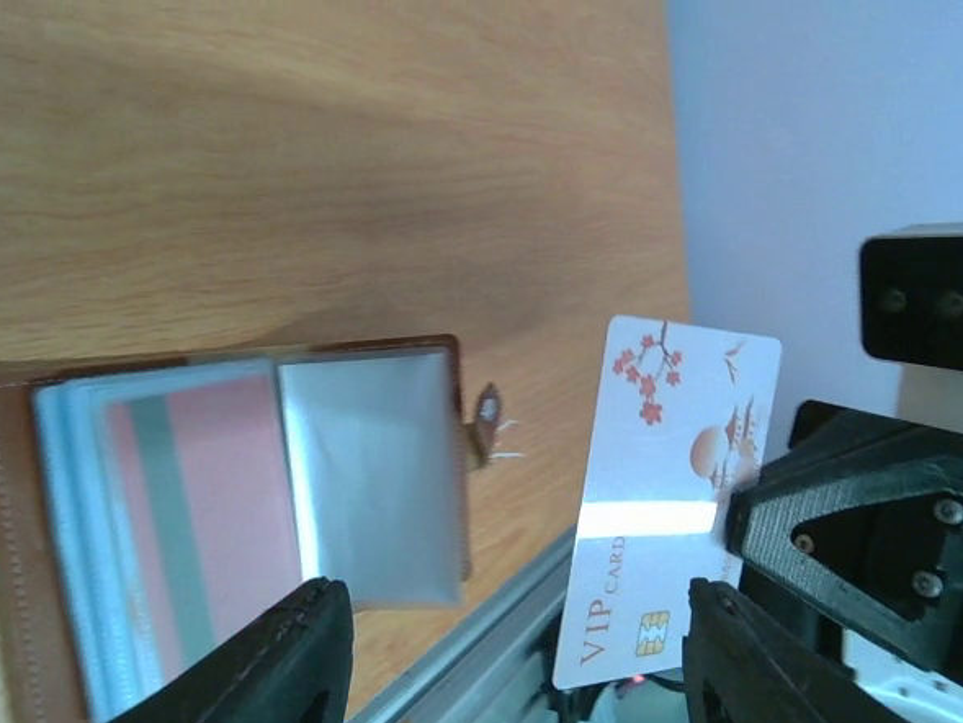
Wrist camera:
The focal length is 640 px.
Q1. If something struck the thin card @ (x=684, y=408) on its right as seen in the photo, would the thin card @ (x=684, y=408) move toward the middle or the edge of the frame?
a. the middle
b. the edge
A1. a

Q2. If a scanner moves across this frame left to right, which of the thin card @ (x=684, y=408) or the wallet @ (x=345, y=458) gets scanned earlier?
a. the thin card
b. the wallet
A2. b

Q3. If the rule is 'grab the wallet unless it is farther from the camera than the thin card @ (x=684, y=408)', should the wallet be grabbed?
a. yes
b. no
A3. b

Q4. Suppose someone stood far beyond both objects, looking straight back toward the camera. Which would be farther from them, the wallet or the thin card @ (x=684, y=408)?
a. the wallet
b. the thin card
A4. b

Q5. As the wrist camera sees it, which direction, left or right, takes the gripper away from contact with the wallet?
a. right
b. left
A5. a

